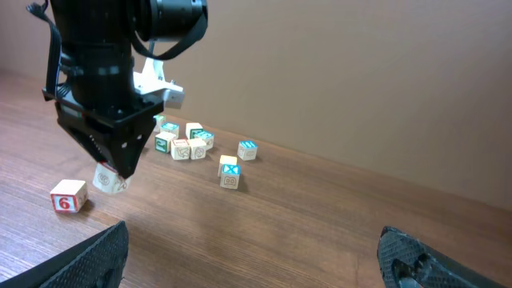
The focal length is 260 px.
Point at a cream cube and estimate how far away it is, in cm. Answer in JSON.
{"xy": [226, 159], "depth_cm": 47.3}
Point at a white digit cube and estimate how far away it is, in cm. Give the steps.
Position in the image: (248, 147)
Endpoints: (247, 140), (247, 160)
Size in pixels = 160 − 140 = 20 px
Physical size ≈ 4.2 cm
Depth = focal length × physical size ÷ size in pixels = 260 × 4.2 ÷ 20 = 54.6 cm
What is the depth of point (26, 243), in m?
0.283
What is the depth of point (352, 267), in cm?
33.3
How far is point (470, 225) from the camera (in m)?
0.473
